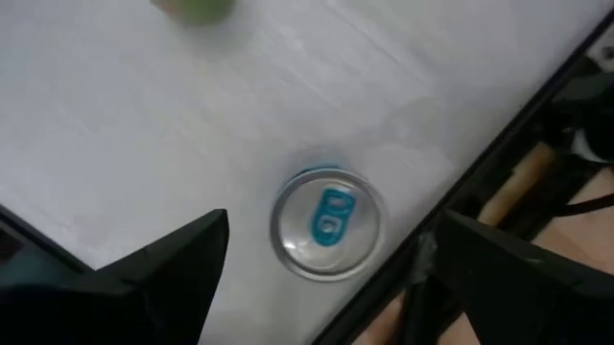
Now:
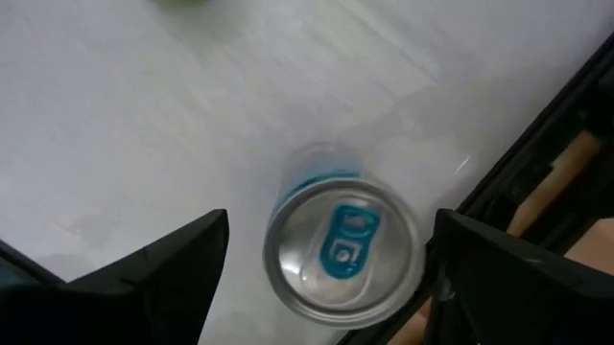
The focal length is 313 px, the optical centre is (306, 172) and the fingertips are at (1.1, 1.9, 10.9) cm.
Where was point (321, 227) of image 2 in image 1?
[312, 207]
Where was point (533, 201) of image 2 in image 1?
[499, 201]
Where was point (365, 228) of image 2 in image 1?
[345, 207]
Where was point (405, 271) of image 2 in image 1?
[376, 239]
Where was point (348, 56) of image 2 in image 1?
[347, 71]
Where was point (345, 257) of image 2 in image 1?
[329, 228]
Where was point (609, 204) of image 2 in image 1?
[563, 205]
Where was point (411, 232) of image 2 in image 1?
[379, 210]
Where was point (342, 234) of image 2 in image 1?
[328, 211]
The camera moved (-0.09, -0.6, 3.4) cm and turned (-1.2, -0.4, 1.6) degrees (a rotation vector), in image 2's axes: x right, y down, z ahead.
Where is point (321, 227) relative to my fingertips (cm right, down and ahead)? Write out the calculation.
In image 1: (312, 207)
Lens distortion: small
Corrected for the turn = (312, 207) rotated by (1.2, 0.4, -1.6) degrees = (315, 200)
Shift in y = 200 - 227 = -27 px
Pixels from centre = 200 - 172 = 28 px
Depth = (focal length * move down - pixels from centre * move ahead) / shift = (313 * (-0.6) - 28 * 3.4) / (-27) = (-187.8 - 95.2) / (-27) = -283 / (-27) = 10.5 cm
Right of the camera = (x - centre x) * depth / focal length = (321 - 306) * 10.5 / 313 = 0.5 cm
Down from the camera = (y - centre y) * depth / focal length = (227 - 172) * 10.5 / 313 = 1.8 cm
From the fingertips = (right, down, depth) - fingertips = (0.5, 1.8, 10.5) - (1.1, 1.9, 10.9) = (-0.6, -0.1, -0.4) cm
Between the fingers? yes
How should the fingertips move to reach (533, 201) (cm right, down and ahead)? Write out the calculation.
In image 1: (499, 201)
Lens distortion: small
Corrected for the turn = (499, 201) rotated by (1.2, 0.4, -1.6) degrees = (502, 189)
Shift in x = 502 - 533 = -31 px
Pixels from centre = 502 - 306 = 196 px
Depth = (focal length * move right - pixels from centre * move ahead) / shift = (313 * (-0.09) - 196 * 3.4) / (-31) = (-28.17 - 666.4) / (-31) = -694.57 / (-31) = 22.4 cm
Right of the camera ~ 16.5 cm
Down from the camera ~ 2.1 cm
From the fingertips = (right, down, depth) - fingertips = (16.5, 2.1, 22.4) - (1.1, 1.9, 10.9) = (15.4, 0.2, 11.5) cm
Between the fingers? no
